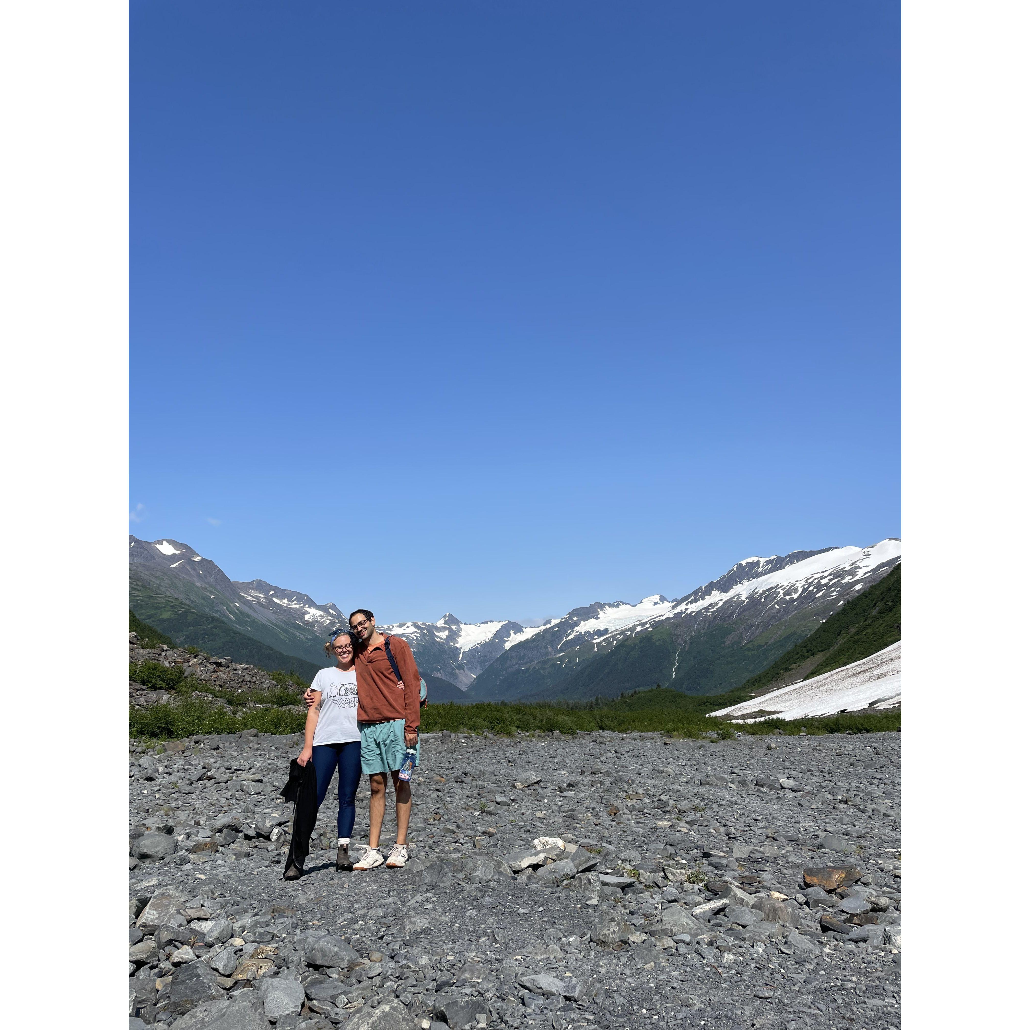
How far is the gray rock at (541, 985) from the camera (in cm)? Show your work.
Edge pixels: (519, 978), (563, 992)
Actual size ≈ 36.7 cm
Apparent size = sqrt((563 - 519)^2 + (992 - 978)^2) = 46 px
Focal length ≈ 690 px
Distance = focal length * actual size / apparent size = 690 * 36.7 / 46 = 550.5 cm
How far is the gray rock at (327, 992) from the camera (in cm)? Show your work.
Edge pixels: (305, 985), (348, 994)
Actual size ≈ 34.8 cm
Apparent size = sqrt((348 - 305)^2 + (994 - 985)^2) = 44 px
Distance = focal length * actual size / apparent size = 690 * 34.8 / 44 = 545.7 cm
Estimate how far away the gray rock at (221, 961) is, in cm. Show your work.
Edge pixels: (227, 947), (227, 976)
Actual size ≈ 25.0 cm
Apparent size = 976 - 947 = 29 px
Distance = focal length * actual size / apparent size = 690 * 25.0 / 29 = 594.8 cm
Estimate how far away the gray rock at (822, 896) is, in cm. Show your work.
Edge pixels: (805, 901), (837, 899)
Actual size ≈ 34.4 cm
Apparent size = sqrt((837 - 805)^2 + (901 - 899)^2) = 32 px
Distance = focal length * actual size / apparent size = 690 * 34.4 / 32 = 741.8 cm
